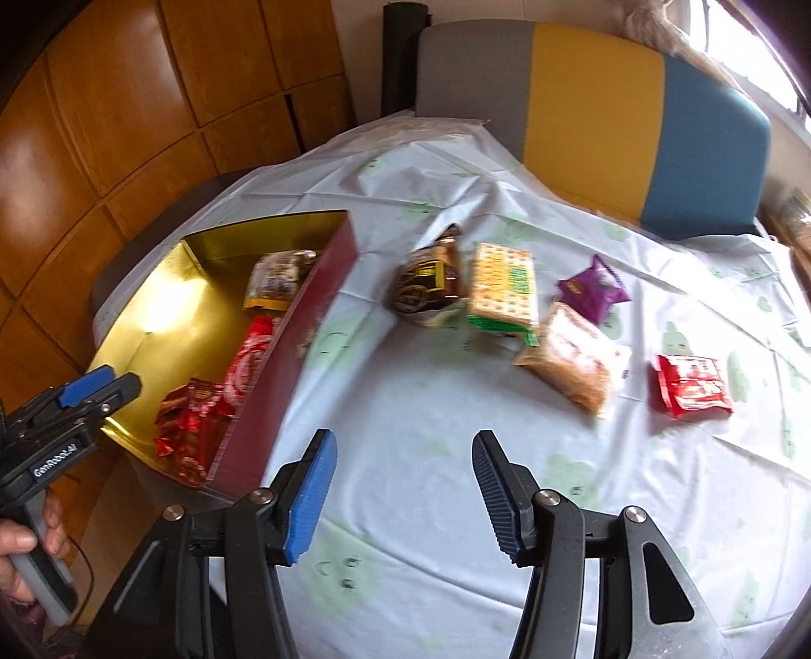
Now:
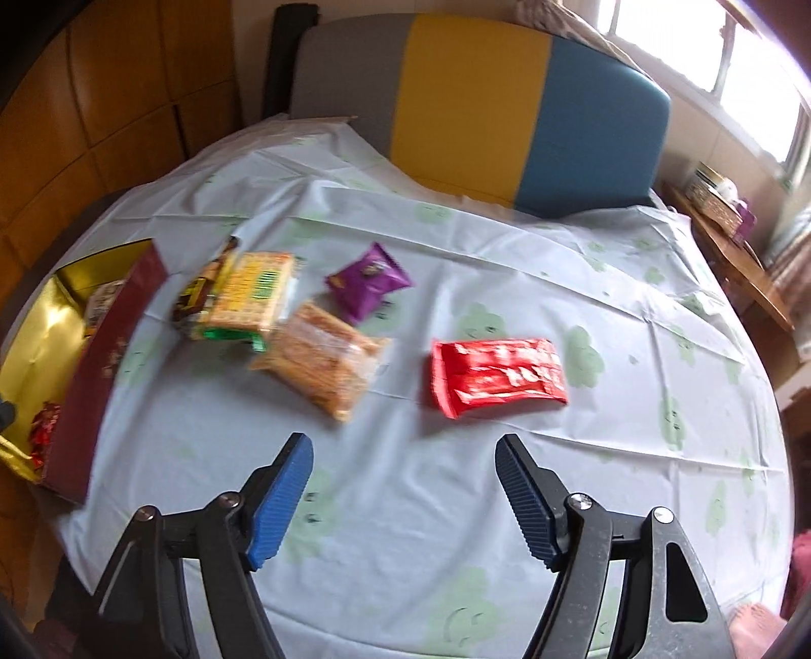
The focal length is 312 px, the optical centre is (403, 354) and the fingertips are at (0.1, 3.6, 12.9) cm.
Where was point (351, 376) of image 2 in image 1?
[608, 378]
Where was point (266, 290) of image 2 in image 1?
[523, 285]
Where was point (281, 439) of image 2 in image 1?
[545, 436]
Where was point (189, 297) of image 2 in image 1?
[432, 278]
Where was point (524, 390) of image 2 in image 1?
[712, 400]
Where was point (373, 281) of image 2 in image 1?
[607, 291]
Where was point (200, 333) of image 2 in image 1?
[445, 320]
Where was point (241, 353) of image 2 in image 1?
[490, 346]
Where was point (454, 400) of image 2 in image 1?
[674, 404]
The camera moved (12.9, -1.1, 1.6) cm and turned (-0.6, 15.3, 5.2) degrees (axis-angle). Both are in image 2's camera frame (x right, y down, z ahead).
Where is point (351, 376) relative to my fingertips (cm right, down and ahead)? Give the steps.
Match in image 1: (608, 378)
Lens distortion: too large to triangulate
Estimated depth: about 20.4 cm
Right of the camera = (x - centre x) * depth / focal length = (351 - 403) * 20.4 / 312 = -3.4 cm
Down from the camera = (y - centre y) * depth / focal length = (376 - 354) * 20.4 / 312 = 1.4 cm
From the fingertips = (right, down, depth) - fingertips = (-3.4, 1.4, 20.4) - (0.1, 3.6, 12.9) = (-3.5, -2.2, 7.5) cm
If I closed now, would that point be between the fingertips? no
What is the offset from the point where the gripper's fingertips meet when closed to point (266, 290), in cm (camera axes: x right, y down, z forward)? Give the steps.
Match in image 1: (523, 285)
Lens distortion: too large to triangulate
Estimated depth: about 21.8 cm
Right of the camera: about -10.4 cm
Down from the camera: about -4.8 cm
From the fingertips = (right, down, depth) - fingertips = (-10.4, -4.8, 21.8) - (0.1, 3.6, 12.9) = (-10.5, -8.4, 8.9) cm
If I closed now, would that point be between the fingertips? no
